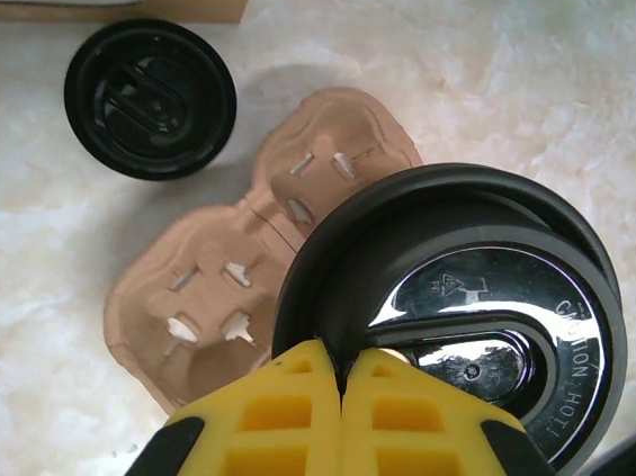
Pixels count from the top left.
Query: If fog creeps into the image from the bottom edge, which of the black lid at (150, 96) or the brown pulp cup carrier is swallowed first?
A) the black lid
B) the brown pulp cup carrier
Result: B)
Query: Want the black lid closer to the image centre? Push it from which side, right or left?
A) right
B) left
Result: B)
Query: Does moving the black lid to the image centre require decreasing its x-coordinate?
A) yes
B) no
Result: B)
Query: Starting at the middle of the photo, does the path to the brown pulp cup carrier head away from or towards the right border?
A) towards
B) away from
Result: B)
